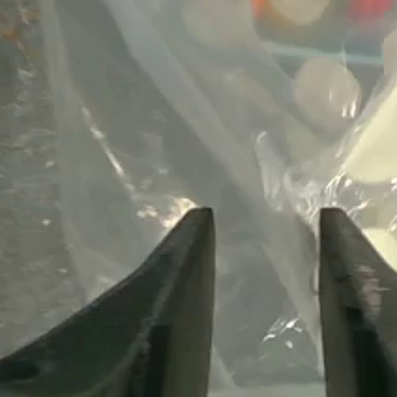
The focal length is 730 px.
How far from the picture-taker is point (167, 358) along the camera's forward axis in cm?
8.7

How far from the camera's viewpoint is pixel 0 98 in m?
0.33

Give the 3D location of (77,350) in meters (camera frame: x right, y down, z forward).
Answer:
(-0.013, 0.017, 0.086)

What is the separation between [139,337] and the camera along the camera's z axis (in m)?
0.09

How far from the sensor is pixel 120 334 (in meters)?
0.09

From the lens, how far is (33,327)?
342 mm

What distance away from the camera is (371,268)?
11.1 cm

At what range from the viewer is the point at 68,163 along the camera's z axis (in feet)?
1.18

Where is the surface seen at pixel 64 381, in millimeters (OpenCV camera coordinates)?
(-13, 18, 75)

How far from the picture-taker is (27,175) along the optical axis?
33.9cm

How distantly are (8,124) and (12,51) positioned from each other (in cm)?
3.3

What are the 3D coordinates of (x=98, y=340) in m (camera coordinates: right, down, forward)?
(-0.011, 0.016, 0.089)

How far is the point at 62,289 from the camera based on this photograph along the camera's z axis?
35.8 cm
